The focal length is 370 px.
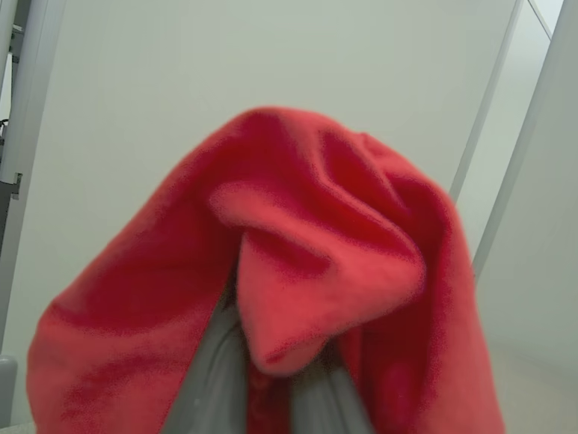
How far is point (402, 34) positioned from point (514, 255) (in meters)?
0.643

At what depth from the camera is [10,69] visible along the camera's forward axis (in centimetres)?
40.4

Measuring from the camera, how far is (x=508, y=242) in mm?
1014

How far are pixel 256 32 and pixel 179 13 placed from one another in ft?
0.426

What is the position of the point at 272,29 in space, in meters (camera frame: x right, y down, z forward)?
(-0.029, -0.306, 0.608)

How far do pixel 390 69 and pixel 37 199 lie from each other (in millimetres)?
724

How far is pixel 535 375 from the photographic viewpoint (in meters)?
0.692

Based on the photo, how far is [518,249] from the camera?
99.1 cm

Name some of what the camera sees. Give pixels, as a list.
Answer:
- clothing (319, 230)

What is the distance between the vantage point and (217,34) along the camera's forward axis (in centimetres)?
55.1

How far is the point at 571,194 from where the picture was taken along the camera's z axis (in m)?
0.901

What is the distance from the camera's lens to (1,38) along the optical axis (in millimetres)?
391

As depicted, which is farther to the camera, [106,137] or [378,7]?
[378,7]

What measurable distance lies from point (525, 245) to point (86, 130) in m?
1.041

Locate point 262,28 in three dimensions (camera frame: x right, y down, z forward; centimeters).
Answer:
(-4.4, -30.2, 59.7)

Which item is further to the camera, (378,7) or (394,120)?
(394,120)

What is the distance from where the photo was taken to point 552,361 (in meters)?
0.893

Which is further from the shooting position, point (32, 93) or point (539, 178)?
point (539, 178)
